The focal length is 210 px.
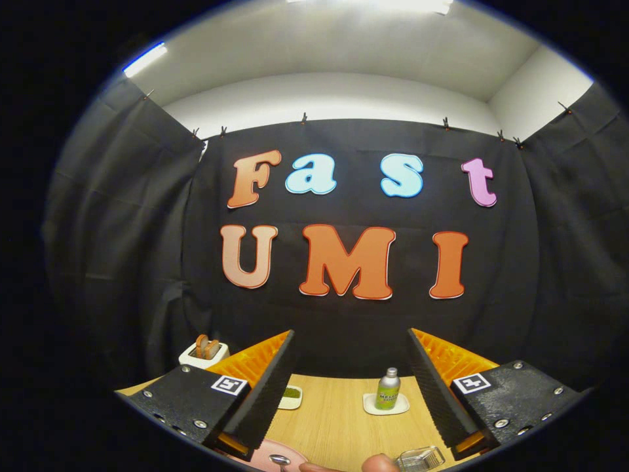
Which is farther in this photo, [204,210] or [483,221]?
[204,210]

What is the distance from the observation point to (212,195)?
99.8 cm

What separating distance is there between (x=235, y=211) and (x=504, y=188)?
4.084 feet

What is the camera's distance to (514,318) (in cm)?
56.5

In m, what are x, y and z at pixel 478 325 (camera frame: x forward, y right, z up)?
(0.617, 0.659, -0.427)

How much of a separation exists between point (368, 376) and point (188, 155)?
159.5 cm

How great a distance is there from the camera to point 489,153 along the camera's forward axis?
69.6 cm

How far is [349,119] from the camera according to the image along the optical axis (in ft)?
2.892

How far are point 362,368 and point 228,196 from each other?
41.39 inches

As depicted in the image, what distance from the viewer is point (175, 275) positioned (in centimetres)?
92.7

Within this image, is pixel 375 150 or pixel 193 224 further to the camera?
pixel 193 224

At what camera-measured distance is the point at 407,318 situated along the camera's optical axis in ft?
2.286

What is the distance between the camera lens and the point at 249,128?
1.014m

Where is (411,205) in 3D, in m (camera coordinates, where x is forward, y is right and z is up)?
(0.754, 0.364, 0.138)

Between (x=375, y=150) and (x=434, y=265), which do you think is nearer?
(x=434, y=265)

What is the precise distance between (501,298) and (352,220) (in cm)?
75.0

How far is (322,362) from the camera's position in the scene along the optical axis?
0.747m
